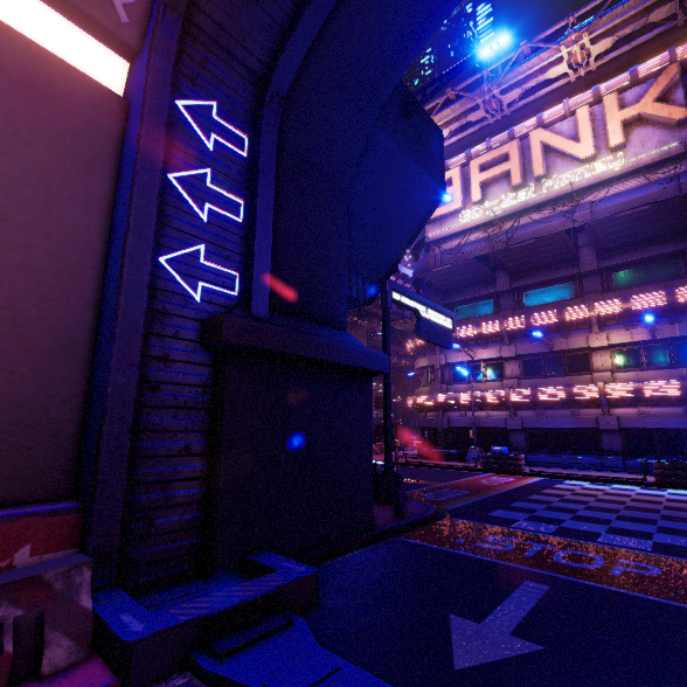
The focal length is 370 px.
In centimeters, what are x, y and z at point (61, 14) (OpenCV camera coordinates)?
(-437, -508, 591)

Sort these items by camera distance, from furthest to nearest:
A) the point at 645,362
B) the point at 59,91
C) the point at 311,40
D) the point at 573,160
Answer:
the point at 573,160
the point at 645,362
the point at 311,40
the point at 59,91

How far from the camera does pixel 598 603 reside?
5.18 metres

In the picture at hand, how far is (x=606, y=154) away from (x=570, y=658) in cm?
2686

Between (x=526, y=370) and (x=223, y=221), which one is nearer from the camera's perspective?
(x=223, y=221)

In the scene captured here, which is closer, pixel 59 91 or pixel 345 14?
pixel 59 91

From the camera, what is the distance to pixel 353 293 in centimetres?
1451

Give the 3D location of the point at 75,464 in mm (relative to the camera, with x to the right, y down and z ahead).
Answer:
(-3694, 1671, 5054)

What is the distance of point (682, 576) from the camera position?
20.3ft

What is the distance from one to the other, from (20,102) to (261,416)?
18.3 ft

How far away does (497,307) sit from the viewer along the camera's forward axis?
87.1 ft

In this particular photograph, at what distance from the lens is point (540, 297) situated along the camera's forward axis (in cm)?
2517

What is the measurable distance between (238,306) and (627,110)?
2635 centimetres

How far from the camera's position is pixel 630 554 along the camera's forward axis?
23.9ft

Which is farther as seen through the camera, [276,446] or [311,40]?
[311,40]

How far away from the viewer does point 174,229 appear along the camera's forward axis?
607 cm

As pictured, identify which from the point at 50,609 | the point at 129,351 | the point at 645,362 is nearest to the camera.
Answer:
the point at 50,609

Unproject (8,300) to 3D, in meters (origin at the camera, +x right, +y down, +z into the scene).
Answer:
(-4.30, -0.54, 4.77)

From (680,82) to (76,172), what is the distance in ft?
95.5

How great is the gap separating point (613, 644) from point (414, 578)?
265 cm

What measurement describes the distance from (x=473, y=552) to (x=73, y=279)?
8431 mm

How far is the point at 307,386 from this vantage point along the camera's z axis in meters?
7.26

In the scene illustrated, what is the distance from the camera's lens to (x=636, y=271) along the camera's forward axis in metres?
22.0
